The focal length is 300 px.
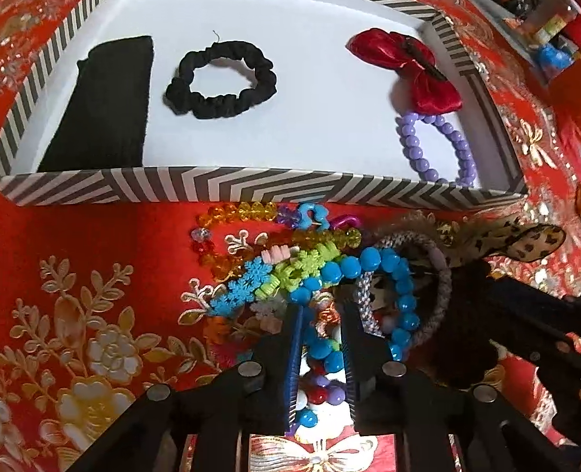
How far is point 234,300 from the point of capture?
0.131 m

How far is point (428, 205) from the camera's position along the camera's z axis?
0.165 m

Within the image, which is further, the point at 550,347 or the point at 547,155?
the point at 547,155

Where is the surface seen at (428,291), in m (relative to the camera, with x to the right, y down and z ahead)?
(0.070, 0.029, 0.139)

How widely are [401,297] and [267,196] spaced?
3.18 inches

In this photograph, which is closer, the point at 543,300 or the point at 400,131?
the point at 543,300

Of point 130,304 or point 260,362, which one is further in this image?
point 130,304

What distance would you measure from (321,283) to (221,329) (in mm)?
51

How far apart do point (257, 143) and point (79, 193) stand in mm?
100

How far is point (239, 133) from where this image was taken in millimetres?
161

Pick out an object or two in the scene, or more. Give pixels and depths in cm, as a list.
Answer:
- striped tray (245,191): 13.3 cm

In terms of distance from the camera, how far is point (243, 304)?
0.437 feet

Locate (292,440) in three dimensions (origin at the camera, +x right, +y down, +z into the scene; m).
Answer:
(-0.002, 0.099, 0.120)

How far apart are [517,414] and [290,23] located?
0.904 ft

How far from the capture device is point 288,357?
86 millimetres

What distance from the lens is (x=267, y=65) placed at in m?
0.164

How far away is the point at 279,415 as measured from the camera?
6.8cm

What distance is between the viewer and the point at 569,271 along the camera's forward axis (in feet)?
0.663
